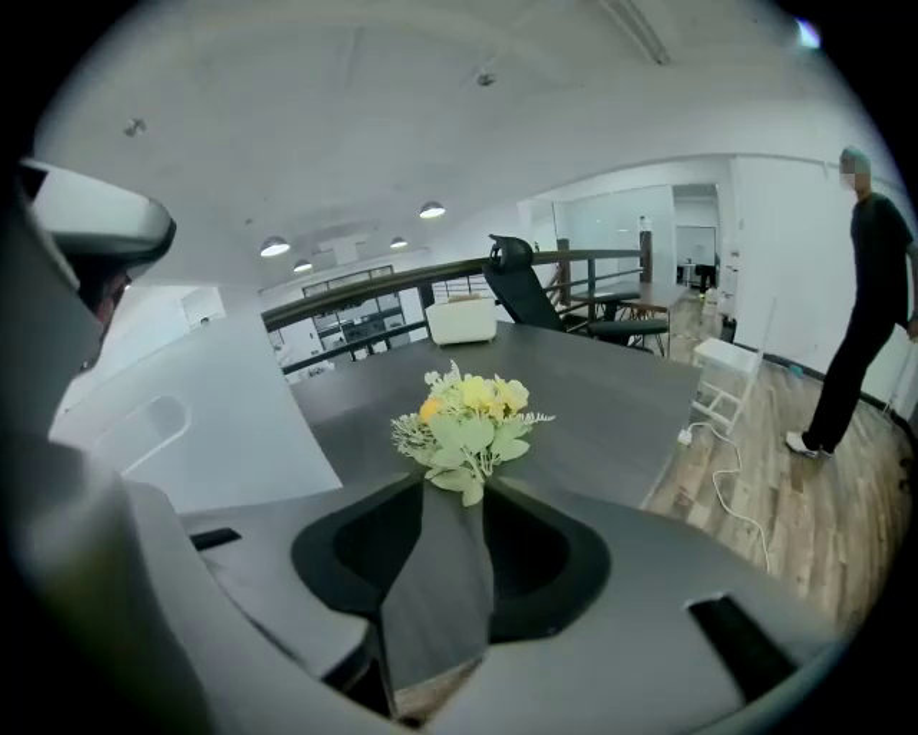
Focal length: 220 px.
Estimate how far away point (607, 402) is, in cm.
31.7
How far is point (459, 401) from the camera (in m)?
0.27
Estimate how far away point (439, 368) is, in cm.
55.4
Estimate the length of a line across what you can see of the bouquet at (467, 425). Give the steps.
True size ≈ 13.7 cm
Edge pixels: (429, 390), (507, 462)
Size in pixels = √((507 - 429)² + (462 - 390)²) = 106 px
